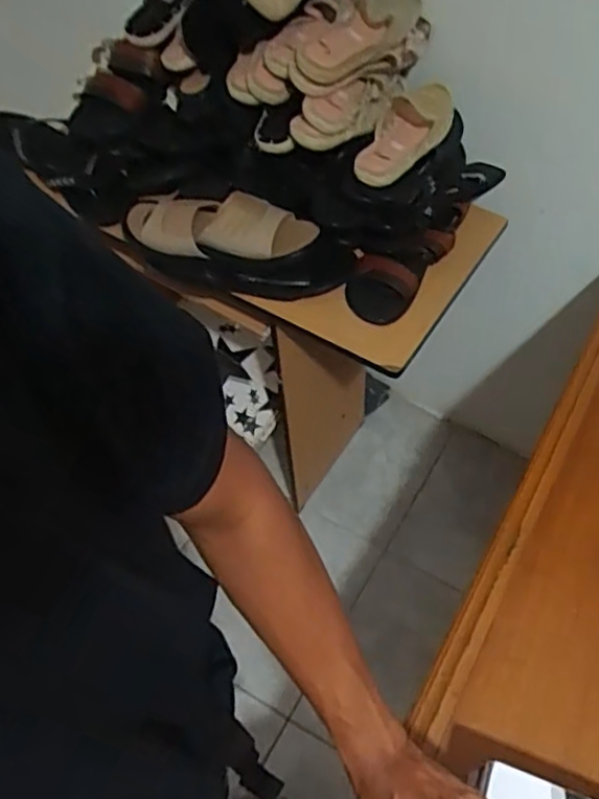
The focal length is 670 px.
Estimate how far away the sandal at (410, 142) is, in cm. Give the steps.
Opposite edges: (439, 84), (372, 188)
True size ≈ 17.6 cm
Size in the image = √((439 - 372)² + (188 - 84)²) = 124 px
Depth = focal length × true size / size in the image = 670 × 17.6 / 124 = 95.1 cm
